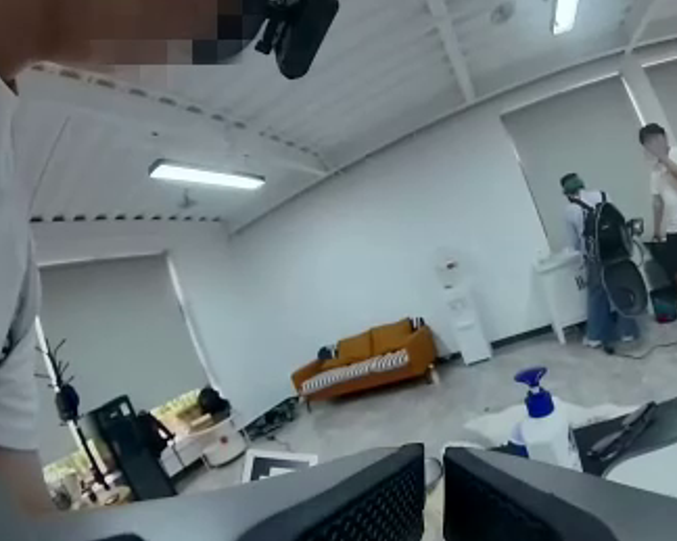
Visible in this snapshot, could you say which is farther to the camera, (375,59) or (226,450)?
(226,450)

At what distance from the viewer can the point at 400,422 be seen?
96.56 inches

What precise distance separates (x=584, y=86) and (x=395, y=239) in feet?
9.137

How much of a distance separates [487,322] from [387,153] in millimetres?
2283

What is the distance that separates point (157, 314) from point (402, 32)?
3874 millimetres

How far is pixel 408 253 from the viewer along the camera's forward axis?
355.5cm

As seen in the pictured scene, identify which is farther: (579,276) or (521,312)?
(521,312)

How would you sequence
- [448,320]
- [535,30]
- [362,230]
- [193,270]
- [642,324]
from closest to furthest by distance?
1. [642,324]
2. [535,30]
3. [448,320]
4. [362,230]
5. [193,270]

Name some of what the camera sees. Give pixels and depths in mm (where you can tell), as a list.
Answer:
- thin flat white packet (433,519)
- blue-pump soap bottle (542,425): 277 mm

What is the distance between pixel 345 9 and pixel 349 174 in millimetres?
2139

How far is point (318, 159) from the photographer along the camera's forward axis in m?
3.782

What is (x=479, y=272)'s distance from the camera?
3.167 m

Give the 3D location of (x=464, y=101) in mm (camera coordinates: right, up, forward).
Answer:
(1249, 1845, 2981)

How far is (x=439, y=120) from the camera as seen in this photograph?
3285mm

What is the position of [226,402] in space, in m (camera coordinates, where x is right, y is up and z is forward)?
(-1.423, -1.568, 3.798)

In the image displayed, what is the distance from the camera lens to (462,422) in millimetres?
1973

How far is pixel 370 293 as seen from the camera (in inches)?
150.52

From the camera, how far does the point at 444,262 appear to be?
3.202 m
